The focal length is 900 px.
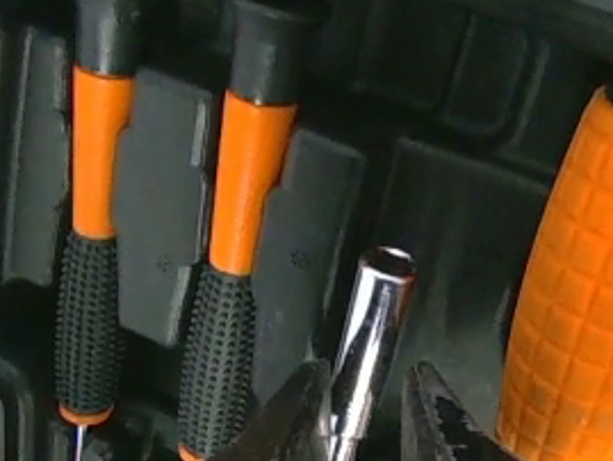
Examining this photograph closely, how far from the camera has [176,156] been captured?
15.2 centimetres

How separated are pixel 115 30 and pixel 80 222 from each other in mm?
38

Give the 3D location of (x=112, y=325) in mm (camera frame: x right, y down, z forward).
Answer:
(-38, 19, 177)

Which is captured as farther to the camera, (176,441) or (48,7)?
(176,441)

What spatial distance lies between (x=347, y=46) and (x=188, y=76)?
0.026 metres

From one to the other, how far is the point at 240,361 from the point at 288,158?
4.0 cm

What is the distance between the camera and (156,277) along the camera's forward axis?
164 mm

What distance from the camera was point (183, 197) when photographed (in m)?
0.154

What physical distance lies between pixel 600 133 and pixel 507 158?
0.020 m

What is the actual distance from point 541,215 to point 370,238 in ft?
0.092

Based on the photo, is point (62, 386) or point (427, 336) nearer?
point (427, 336)

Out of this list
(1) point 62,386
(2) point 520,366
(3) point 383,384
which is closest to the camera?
(2) point 520,366

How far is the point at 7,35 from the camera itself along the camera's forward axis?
157 mm

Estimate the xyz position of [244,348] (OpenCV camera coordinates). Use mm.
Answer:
(-11, 21, 160)

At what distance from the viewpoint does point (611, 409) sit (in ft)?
0.395

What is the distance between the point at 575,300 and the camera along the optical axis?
0.117m

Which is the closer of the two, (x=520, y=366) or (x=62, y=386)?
(x=520, y=366)

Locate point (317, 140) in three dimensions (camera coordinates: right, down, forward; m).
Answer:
(0.002, -0.014, 0.139)

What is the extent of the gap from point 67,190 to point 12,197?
1.4 cm

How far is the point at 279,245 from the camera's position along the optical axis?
0.150 metres

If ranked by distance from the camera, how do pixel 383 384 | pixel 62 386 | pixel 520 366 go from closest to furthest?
pixel 520 366
pixel 383 384
pixel 62 386

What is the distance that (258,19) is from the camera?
0.131 metres

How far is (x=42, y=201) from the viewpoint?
0.173 meters
